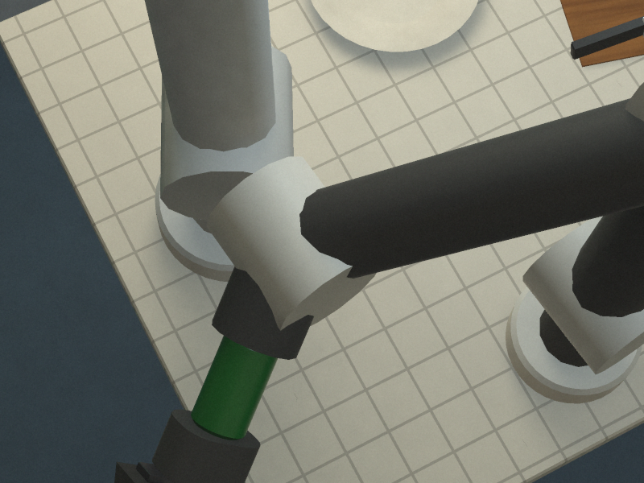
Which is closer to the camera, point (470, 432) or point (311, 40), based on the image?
point (470, 432)

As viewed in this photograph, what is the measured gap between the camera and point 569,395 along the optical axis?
1117mm

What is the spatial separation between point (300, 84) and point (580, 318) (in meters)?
0.360

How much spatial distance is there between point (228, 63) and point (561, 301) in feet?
1.042

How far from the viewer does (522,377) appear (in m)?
1.139

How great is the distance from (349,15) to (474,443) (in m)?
0.396

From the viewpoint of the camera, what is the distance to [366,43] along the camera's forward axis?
1235 millimetres

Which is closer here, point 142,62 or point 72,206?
point 142,62

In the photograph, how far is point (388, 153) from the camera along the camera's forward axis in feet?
3.987

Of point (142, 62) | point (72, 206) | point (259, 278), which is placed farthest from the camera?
point (72, 206)

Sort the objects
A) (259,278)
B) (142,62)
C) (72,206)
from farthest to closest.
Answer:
(72,206), (142,62), (259,278)

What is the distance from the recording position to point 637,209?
0.871m

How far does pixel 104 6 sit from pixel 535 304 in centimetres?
46.7

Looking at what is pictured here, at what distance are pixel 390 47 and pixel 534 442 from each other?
0.365m

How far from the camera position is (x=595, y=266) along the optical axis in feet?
3.152

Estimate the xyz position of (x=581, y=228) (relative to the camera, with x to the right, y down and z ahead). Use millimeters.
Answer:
(188, -10, 1018)

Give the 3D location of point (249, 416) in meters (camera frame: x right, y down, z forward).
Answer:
(-0.049, 0.119, 0.951)

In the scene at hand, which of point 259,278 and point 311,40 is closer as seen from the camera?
point 259,278

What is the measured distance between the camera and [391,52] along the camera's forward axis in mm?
1250

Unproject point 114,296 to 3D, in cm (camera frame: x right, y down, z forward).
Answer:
(-26.5, 7.1, 179.8)

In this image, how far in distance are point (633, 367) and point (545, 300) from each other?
0.435 feet

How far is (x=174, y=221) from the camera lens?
1.149 m

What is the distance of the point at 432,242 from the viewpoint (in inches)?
34.19
